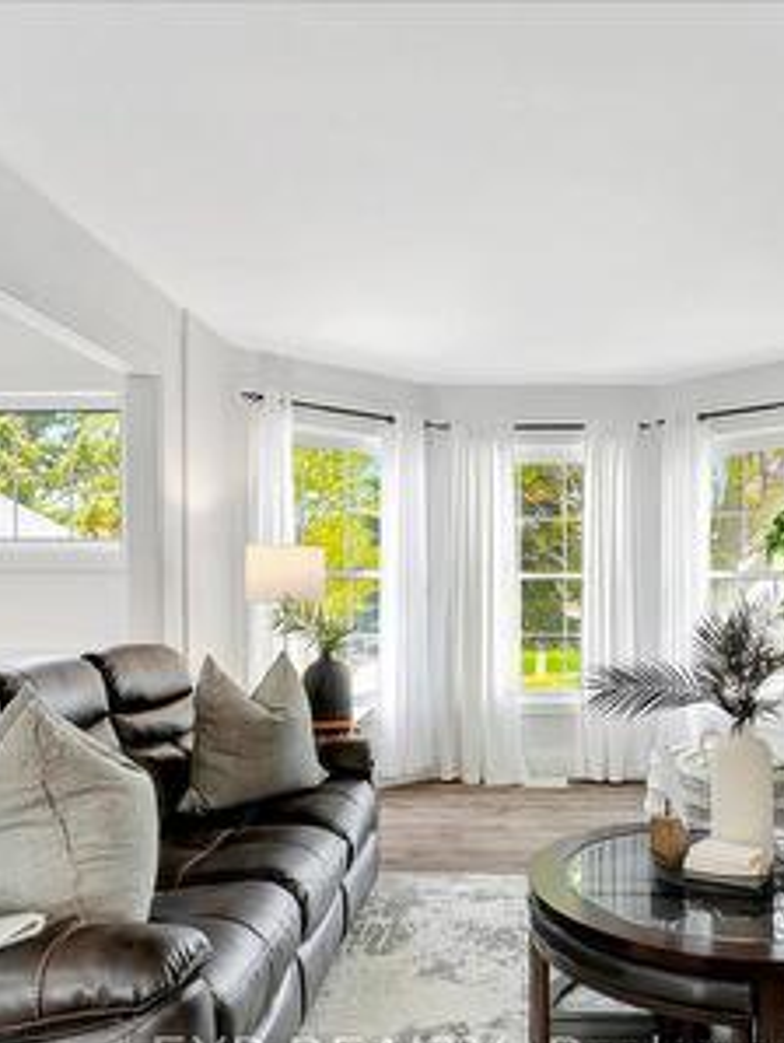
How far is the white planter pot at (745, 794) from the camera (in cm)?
222.9
